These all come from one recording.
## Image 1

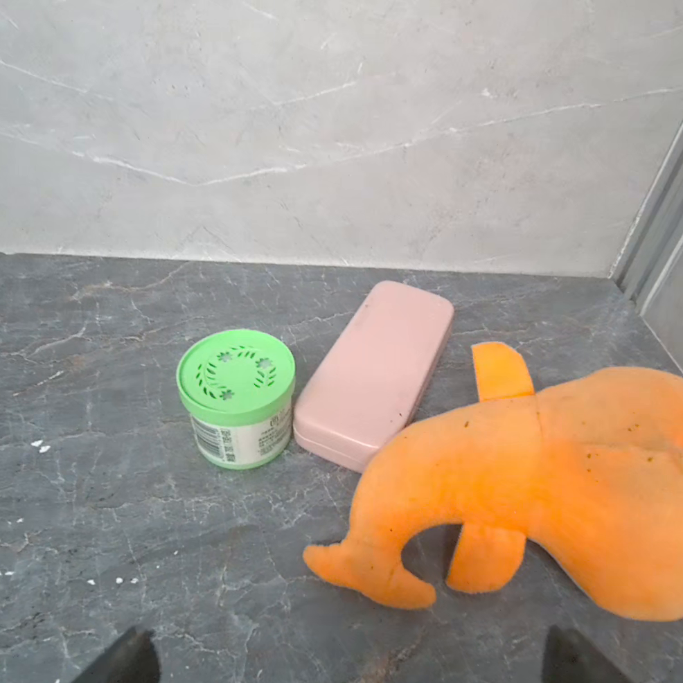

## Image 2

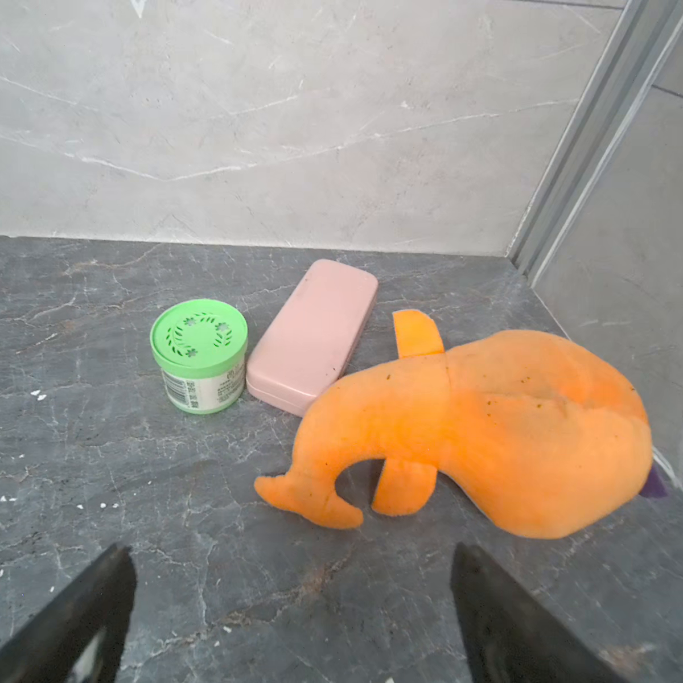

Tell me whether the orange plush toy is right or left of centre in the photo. right
